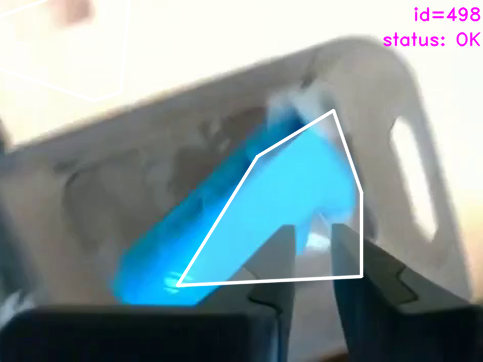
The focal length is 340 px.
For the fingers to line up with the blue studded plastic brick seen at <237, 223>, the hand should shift 32 mm to the left.
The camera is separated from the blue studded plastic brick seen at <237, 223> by 162 mm.
